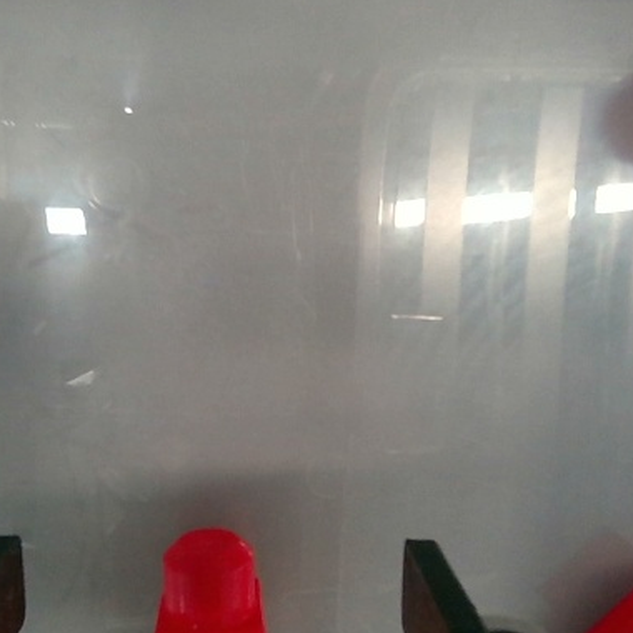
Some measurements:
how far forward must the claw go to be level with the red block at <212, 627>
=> around 1.2 centimetres
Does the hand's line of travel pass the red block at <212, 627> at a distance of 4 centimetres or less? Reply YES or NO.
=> YES
